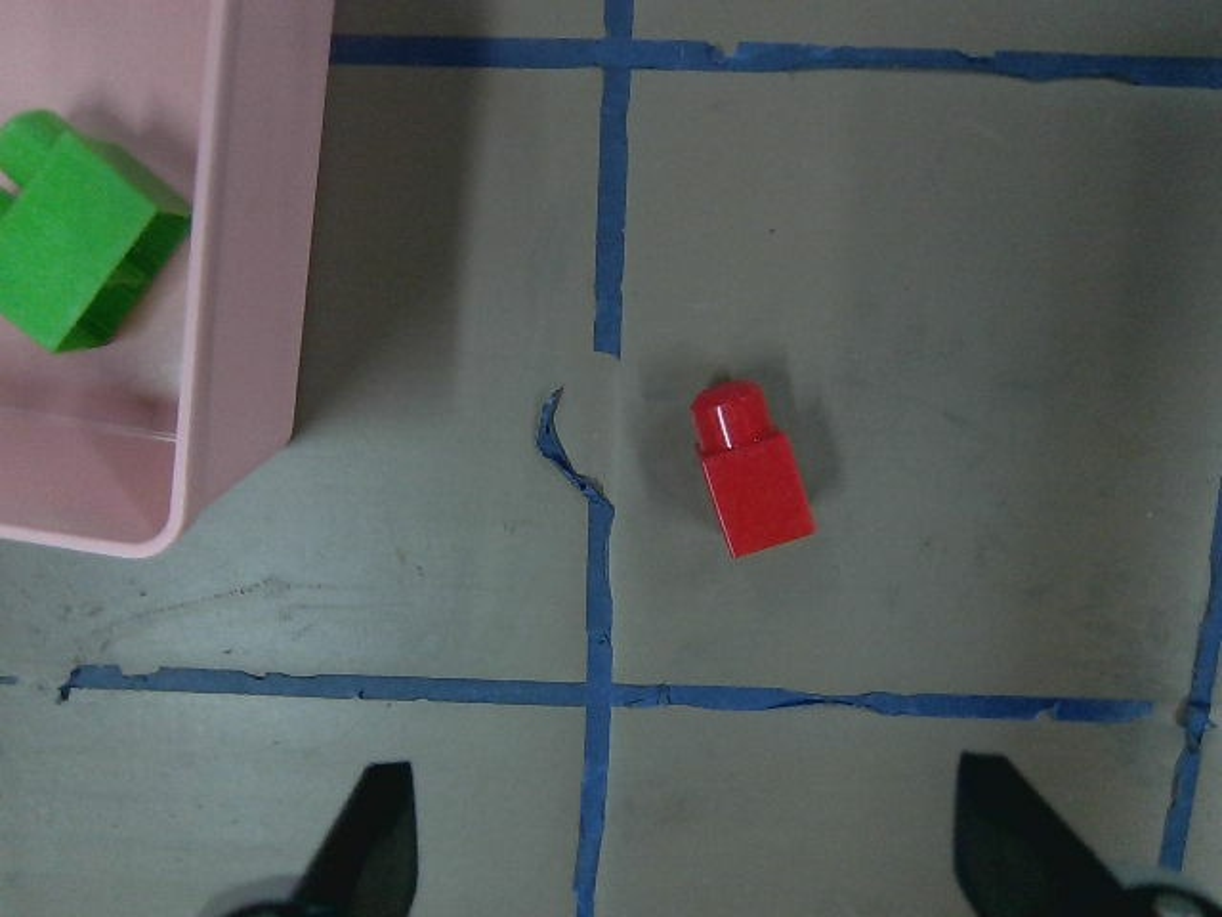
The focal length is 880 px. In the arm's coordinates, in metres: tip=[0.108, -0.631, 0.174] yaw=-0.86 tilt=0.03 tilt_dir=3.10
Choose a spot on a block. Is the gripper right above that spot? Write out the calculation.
Block: pixel (90, 224)
Going straight down, the gripper lands at: (656, 557)
Gap right in the picture ≈ -0.183 m
Gap up in the picture ≈ 0.122 m
Picture right, in the arm's axes = (cos(yaw), sin(yaw)) = (cos(-0.86), sin(-0.86)) = (0.652, -0.758)
Picture up, in the arm's axes = (-sin(yaw), cos(yaw)) = (0.758, 0.652)
Move = gap right × picture right + gap up × picture up = -0.183 × (0.652, -0.758) + 0.122 × (0.758, 0.652) = (-0.027, 0.218) m
Target = tip + move = (0.108, -0.631) + (-0.027, 0.218) = (0.081, -0.413) m
Length of the move = √((-0.027)² + 0.218²) = 0.220 m
Lined up (within 0.02 m)? 0.220 ≥ 0.02, so no
